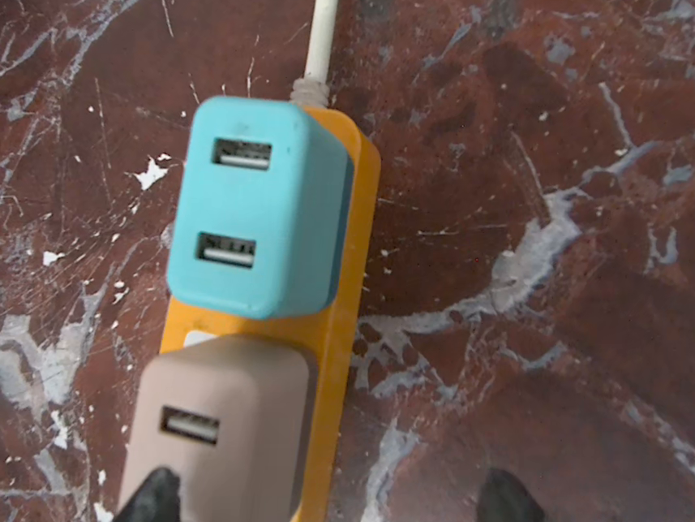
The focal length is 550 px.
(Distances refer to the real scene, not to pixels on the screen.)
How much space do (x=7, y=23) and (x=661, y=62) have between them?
0.808ft

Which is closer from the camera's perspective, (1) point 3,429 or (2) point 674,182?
(2) point 674,182

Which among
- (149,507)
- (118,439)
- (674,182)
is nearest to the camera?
(149,507)

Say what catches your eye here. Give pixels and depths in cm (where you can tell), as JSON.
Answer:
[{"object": "pale pink plug", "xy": [221, 393], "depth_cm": 10.8}, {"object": "orange power strip", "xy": [349, 293]}, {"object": "teal plug", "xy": [245, 204], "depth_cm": 10.7}]

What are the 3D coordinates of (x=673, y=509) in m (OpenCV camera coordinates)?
(0.086, 0.060, 0.160)

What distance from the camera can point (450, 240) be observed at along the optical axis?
174 mm

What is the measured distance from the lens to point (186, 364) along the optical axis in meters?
0.111

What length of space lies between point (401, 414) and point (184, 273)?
0.092 metres

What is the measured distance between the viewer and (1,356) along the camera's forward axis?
0.686 ft

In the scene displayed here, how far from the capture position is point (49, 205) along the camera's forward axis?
0.207 meters

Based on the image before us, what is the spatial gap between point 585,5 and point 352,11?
75 millimetres

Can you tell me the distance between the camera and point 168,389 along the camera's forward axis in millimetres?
110

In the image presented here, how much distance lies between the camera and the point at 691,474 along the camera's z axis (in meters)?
0.159

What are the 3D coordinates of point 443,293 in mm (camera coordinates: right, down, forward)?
(29, 8, 174)

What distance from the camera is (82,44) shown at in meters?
0.207

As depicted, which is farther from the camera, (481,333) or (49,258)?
(49,258)

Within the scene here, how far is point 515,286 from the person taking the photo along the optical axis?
6.67 inches

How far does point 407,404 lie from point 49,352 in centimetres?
13.2
